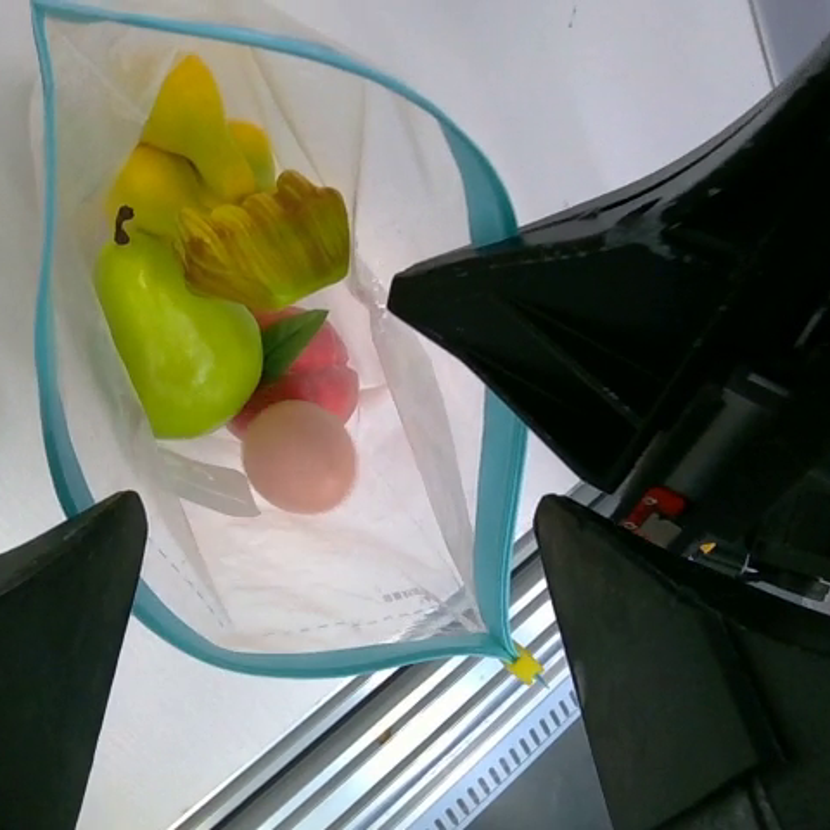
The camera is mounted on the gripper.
If you ran np.flipud on the photo, which side would the light green fruit located at (x=187, y=346) appear on, left or right?
a. left
b. right
Answer:
a. left
If this image were spun half a turn, would the gripper appear left of the yellow fruit located at (x=187, y=125)?
a. yes
b. no
Answer:
a. yes
A stop to keep the light green fruit located at (x=187, y=346) from being dragged toward the gripper should go on which side of the light green fruit located at (x=187, y=346), left or right, in the camera's view?
a. left
b. right
Answer:
b. right
